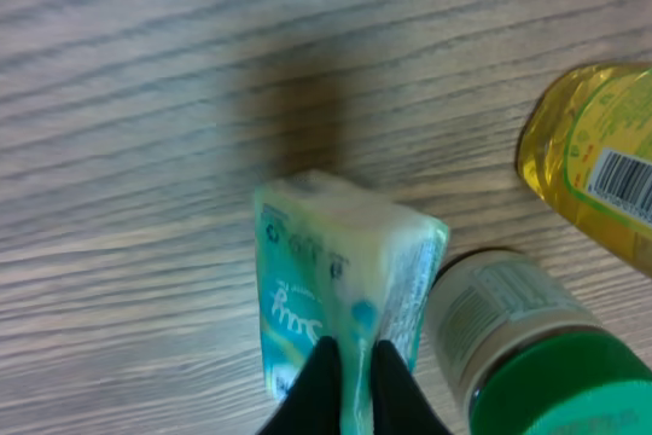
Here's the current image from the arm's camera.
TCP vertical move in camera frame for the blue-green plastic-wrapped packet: Up.
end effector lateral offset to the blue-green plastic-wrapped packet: Left: 0.4 cm.
